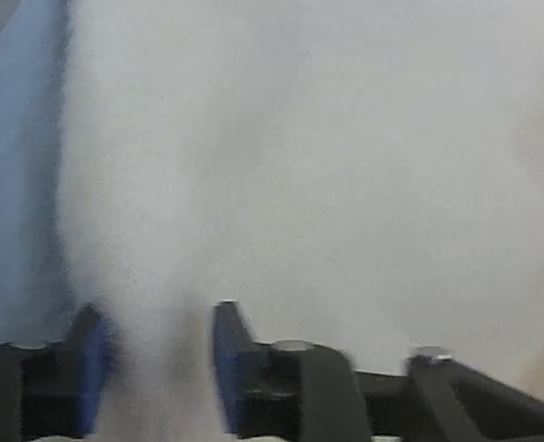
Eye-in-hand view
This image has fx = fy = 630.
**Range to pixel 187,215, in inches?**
7.7 in.

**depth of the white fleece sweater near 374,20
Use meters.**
0.259 m.

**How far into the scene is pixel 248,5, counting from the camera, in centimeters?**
23.4 cm.

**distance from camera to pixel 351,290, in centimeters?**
21.4 cm.

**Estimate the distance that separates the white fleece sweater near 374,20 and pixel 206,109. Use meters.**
0.094 m.

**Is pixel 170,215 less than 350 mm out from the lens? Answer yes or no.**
Yes.

